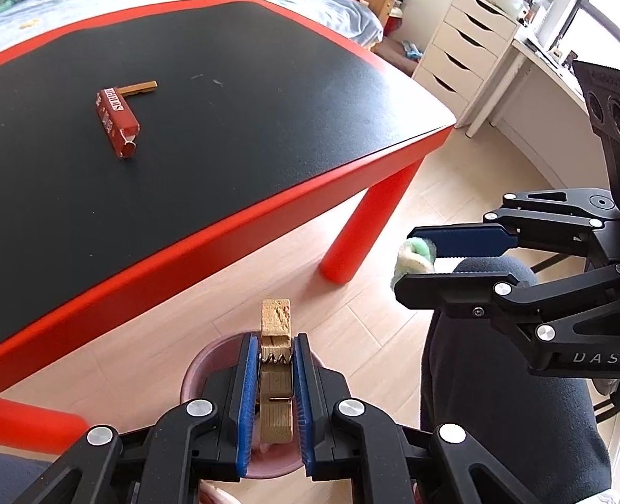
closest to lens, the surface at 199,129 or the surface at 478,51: the surface at 199,129
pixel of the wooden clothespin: 274,331
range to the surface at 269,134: 26.3 centimetres
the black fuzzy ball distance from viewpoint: not in this picture
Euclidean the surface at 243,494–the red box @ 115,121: 60.7 centimetres
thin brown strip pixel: 139,89
